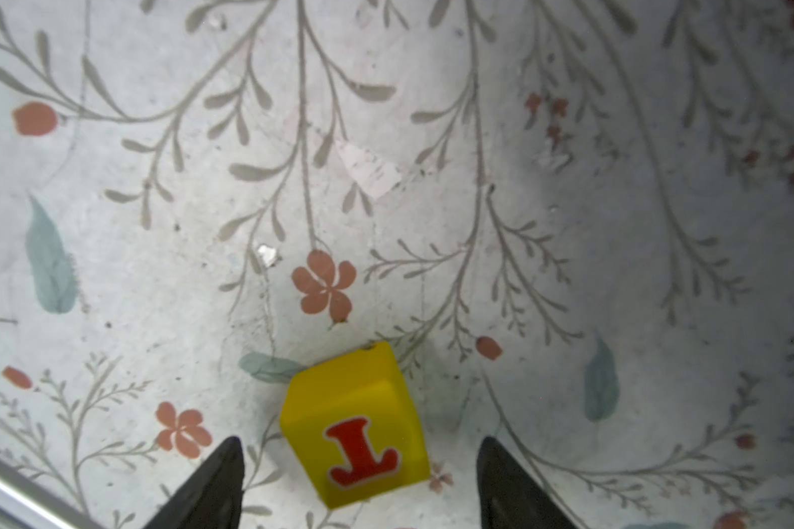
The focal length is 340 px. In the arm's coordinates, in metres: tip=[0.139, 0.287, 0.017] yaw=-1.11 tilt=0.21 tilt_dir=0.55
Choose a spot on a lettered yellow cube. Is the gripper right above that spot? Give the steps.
Lettered yellow cube: pixel (350, 417)
Where the gripper would land: (357, 457)
Error right in the picture ~ -0.001 m
Error up in the picture ~ 0.020 m
Picture right, in the arm's axes = (cos(yaw), sin(yaw)) = (cos(-1.11), sin(-1.11)) = (0.445, -0.896)
Picture up, in the arm's axes = (-sin(yaw), cos(yaw)) = (0.896, 0.445)
Move = error right * picture right + error up * picture up = -0.001 * (0.445, -0.896) + 0.020 * (0.896, 0.445) = (0.017, 0.010) m
Goal = tip + move = (0.139, 0.287) + (0.017, 0.010) = (0.156, 0.297) m
Length of the move = sqrt(0.017**2 + 0.010**2) = 0.01972 m
Lined up (within 0.02 m)? 0.01972 < 0.02, so yes
